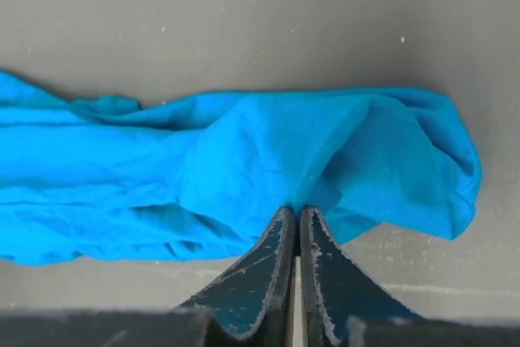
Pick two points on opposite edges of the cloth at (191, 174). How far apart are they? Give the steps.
Physical size: about 10.5 cm
Endpoints: (187, 259), (196, 96)
Apparent size = sqrt((196 - 187)^2 + (259 - 96)^2) = 163 px
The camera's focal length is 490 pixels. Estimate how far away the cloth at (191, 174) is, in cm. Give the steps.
Distance = focal length * physical size / apparent size = 490 * 10.5 / 163 = 31.6 cm
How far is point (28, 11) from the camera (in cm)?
37.8
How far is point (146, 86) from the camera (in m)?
0.34
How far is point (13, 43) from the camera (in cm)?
38.8
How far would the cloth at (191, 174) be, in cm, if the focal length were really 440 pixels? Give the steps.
Distance = focal length * physical size / apparent size = 440 * 10.5 / 163 = 28.3 cm
